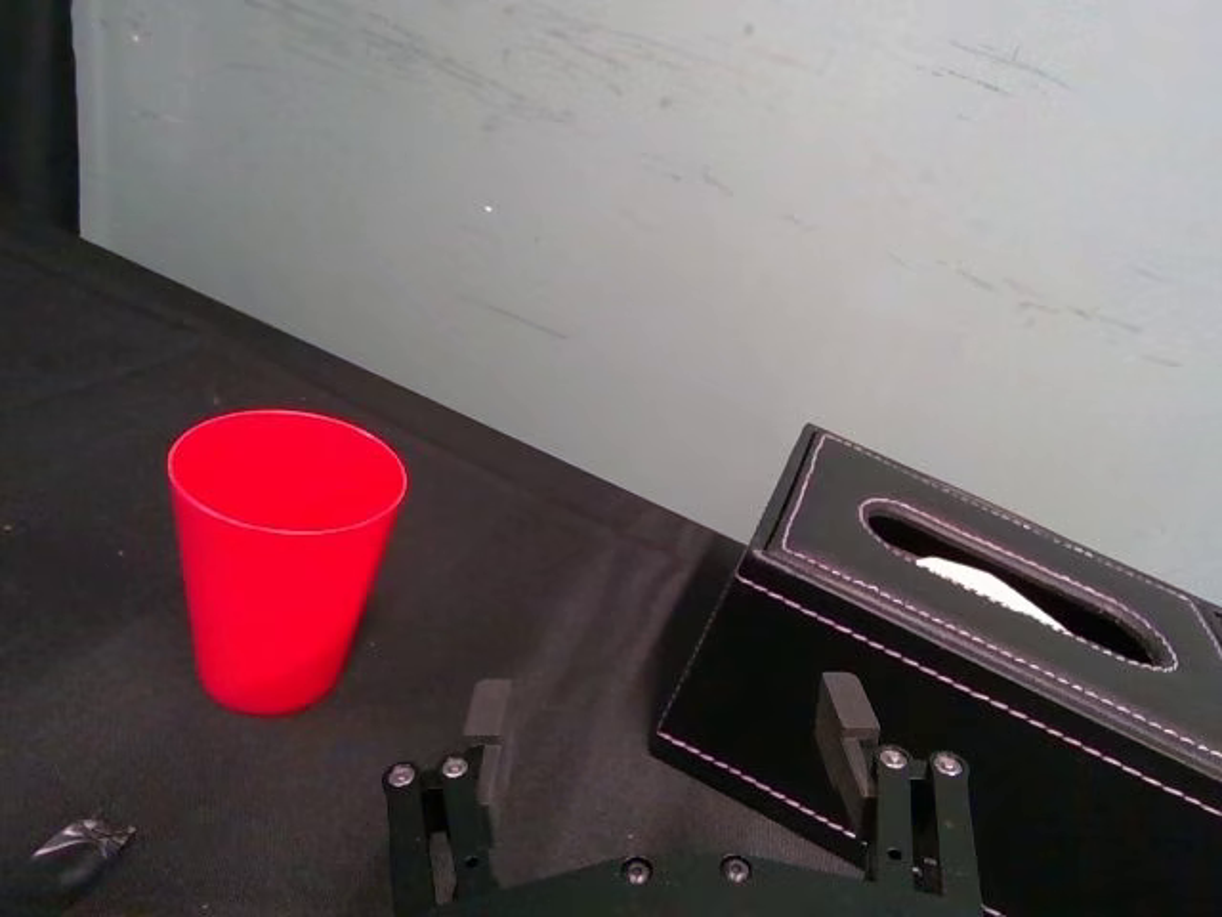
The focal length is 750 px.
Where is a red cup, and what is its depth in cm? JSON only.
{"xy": [287, 497], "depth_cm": 25.6}
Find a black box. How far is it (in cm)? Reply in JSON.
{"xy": [1083, 725], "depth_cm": 21.0}
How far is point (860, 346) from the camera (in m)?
0.642
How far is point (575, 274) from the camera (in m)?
0.692
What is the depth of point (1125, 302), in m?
0.573
